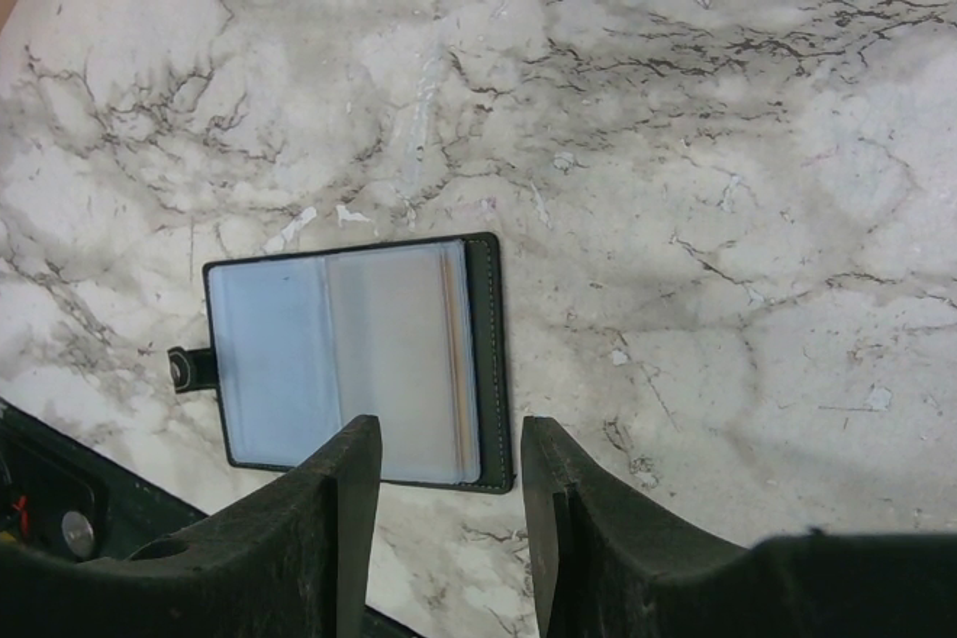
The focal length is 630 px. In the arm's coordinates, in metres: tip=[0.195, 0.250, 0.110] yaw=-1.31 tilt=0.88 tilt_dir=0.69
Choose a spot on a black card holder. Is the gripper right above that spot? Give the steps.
Black card holder: at (193, 363)
Going straight down, the gripper lands at: (579, 376)
Error right in the picture ≈ -0.174 m
Error up in the picture ≈ 0.000 m
Picture right, in the arm's axes = (cos(yaw), sin(yaw)) = (cos(-1.31), sin(-1.31)) = (0.258, -0.966)
Picture up, in the arm's axes = (-sin(yaw), cos(yaw)) = (0.966, 0.258)
Move = error right · picture right + error up · picture up = -0.174 · (0.258, -0.966) + 0.000 · (0.966, 0.258) = (-0.045, 0.168) m
New position = tip + move = (0.195, 0.250) + (-0.045, 0.168) = (0.150, 0.418) m
Length of the move = √((-0.045)² + 0.168²) = 0.174 m
Lined up (within 0.02 m)? 0.174 ≥ 0.02, so no
